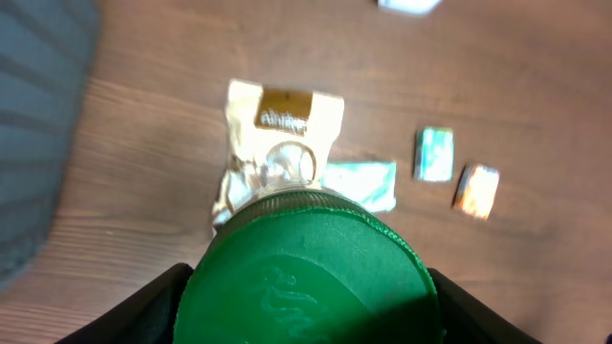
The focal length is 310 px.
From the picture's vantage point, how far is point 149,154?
396mm

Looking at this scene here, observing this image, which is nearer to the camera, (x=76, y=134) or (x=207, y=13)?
(x=76, y=134)

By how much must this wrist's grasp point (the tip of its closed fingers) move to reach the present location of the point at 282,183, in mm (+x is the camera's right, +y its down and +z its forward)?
(-32, -19, 312)

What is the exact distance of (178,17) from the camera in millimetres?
403

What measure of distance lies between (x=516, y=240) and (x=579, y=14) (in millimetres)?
436

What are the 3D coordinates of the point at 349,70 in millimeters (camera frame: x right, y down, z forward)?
(63, -153, 462)

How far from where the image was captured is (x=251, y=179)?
403 millimetres

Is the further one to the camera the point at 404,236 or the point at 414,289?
the point at 404,236

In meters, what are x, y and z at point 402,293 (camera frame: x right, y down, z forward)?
(0.024, 0.031, 0.079)

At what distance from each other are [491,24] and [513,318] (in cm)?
51.7

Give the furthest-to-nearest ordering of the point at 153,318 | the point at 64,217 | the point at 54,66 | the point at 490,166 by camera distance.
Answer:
1. the point at 490,166
2. the point at 64,217
3. the point at 54,66
4. the point at 153,318

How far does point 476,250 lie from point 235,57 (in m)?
0.492

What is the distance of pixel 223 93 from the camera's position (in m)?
0.418

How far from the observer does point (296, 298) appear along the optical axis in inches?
2.92

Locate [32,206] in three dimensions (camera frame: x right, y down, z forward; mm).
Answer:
(-276, 34, 308)

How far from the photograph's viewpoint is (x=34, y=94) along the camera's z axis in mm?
259

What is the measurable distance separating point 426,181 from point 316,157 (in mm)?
194

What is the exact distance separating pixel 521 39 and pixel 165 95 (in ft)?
1.948

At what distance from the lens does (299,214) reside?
0.242ft

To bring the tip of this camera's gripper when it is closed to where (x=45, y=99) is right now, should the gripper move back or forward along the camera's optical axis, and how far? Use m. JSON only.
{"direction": "forward", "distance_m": 0.180}

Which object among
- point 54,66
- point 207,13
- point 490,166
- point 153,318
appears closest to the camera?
point 153,318

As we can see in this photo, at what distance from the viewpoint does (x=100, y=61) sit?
381mm

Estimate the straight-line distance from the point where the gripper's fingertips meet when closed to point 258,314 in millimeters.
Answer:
24

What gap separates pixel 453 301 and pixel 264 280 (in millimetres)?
45

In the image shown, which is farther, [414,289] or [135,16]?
[135,16]

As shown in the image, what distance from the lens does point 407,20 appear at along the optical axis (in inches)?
19.12

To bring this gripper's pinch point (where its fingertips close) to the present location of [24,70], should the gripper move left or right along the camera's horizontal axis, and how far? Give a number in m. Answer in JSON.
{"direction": "left", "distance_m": 0.219}
